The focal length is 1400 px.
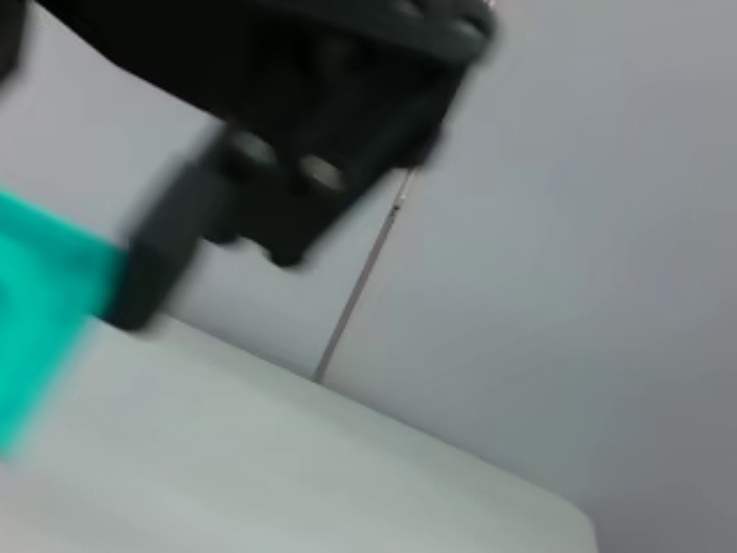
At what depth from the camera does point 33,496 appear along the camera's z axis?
0.586 metres

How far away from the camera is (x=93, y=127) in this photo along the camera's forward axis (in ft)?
2.795

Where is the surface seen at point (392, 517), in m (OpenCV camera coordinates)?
(0.013, 0.128, 0.739)

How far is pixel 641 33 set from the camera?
32.28 inches

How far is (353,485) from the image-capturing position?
756mm

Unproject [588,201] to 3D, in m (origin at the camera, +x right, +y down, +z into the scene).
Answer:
(0.129, -0.043, 0.846)

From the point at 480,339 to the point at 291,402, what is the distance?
0.411ft

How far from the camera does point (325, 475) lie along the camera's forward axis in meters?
0.753

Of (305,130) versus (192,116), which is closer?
(305,130)

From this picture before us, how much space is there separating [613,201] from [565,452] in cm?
16.2

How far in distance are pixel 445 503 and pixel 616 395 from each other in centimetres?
14.9

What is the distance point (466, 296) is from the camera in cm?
86.6

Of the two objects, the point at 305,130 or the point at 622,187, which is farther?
the point at 622,187

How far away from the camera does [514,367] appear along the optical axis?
2.875 ft

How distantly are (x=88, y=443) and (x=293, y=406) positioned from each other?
19.5 cm

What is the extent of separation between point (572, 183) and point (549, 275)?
5.7cm

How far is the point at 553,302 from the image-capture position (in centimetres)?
86.4

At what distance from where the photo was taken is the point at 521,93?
83.2 cm

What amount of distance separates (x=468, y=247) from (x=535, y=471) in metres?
0.152

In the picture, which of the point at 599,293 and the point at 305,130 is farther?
the point at 599,293

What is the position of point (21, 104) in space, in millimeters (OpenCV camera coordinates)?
(-210, -104, 850)
